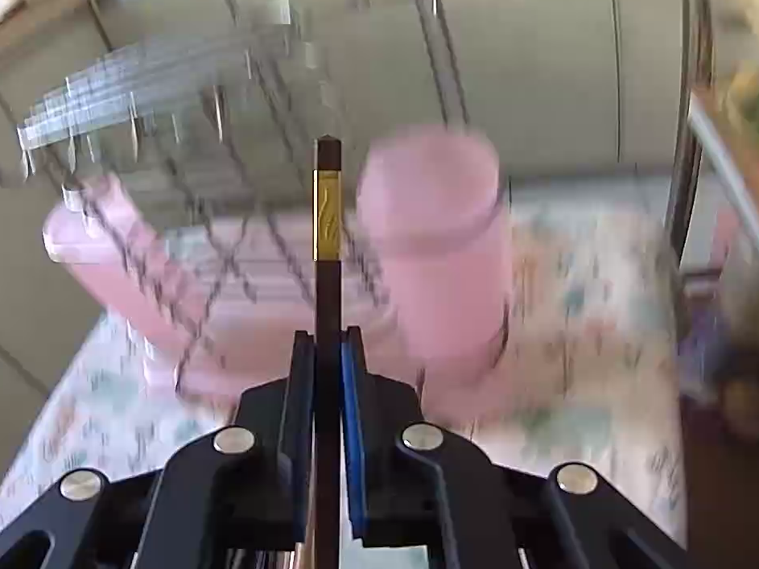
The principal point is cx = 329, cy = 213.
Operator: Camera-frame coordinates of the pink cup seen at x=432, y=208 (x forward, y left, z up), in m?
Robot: [0.187, -0.039, 0.004]
